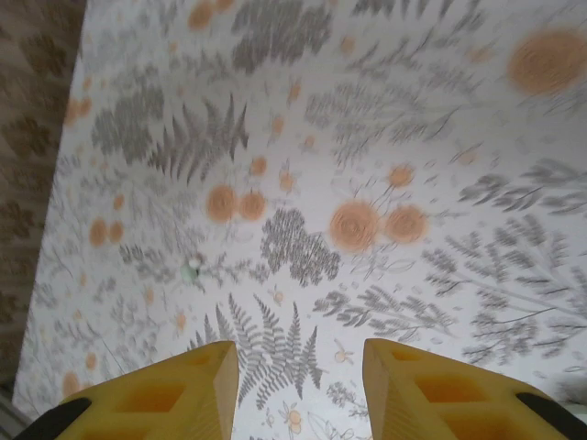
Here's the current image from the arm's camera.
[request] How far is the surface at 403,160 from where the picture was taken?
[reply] 279 mm
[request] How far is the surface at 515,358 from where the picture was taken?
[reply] 225 mm
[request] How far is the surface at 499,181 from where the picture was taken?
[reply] 243 mm
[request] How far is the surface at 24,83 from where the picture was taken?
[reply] 575 mm
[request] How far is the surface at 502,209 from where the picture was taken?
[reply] 240 mm
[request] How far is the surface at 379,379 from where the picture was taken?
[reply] 78 mm
